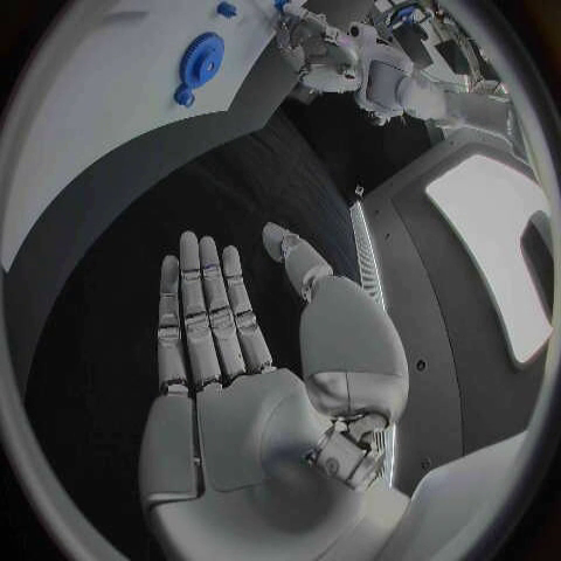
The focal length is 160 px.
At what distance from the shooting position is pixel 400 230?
1.596 metres

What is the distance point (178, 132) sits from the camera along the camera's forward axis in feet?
0.615
